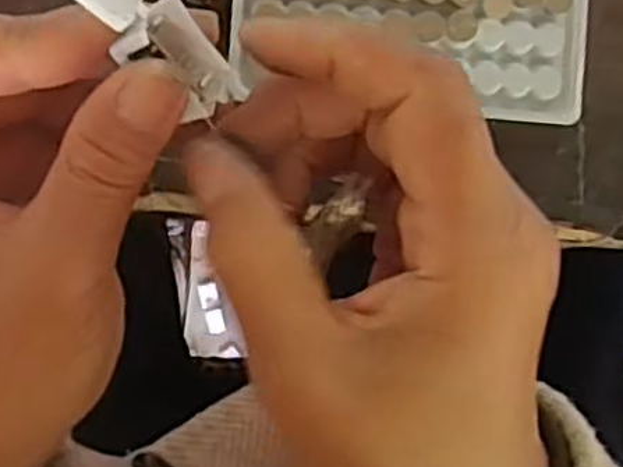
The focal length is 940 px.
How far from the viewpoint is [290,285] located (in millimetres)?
211

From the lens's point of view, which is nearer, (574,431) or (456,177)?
(456,177)

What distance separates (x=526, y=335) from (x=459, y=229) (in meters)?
0.033

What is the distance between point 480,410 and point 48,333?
10.0 centimetres

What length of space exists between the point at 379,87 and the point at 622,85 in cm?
19.4

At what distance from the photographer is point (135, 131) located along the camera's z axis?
0.695ft

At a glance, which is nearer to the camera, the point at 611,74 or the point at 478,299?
the point at 478,299

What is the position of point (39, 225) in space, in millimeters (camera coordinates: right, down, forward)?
(-62, -2, 215)

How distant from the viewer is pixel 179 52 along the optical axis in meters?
0.222

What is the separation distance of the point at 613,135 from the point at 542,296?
16.8cm

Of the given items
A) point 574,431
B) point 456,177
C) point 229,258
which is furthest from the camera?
point 574,431

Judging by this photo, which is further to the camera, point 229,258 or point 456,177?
point 229,258

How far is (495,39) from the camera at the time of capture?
341 mm

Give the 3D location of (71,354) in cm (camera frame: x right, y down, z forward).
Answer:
(-5.6, 2.8, 22.5)

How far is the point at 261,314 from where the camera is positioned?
0.210m

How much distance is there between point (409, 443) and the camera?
207 millimetres

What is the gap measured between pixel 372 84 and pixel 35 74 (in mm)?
76

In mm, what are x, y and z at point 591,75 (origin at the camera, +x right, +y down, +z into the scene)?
(107, -60, 353)

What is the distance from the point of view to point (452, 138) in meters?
0.192

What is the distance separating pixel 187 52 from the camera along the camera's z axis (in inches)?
8.78

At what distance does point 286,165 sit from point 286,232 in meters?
0.026

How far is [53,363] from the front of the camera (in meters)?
0.222

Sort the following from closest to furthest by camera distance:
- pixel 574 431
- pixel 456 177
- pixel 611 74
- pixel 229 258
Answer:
pixel 456 177 → pixel 229 258 → pixel 574 431 → pixel 611 74
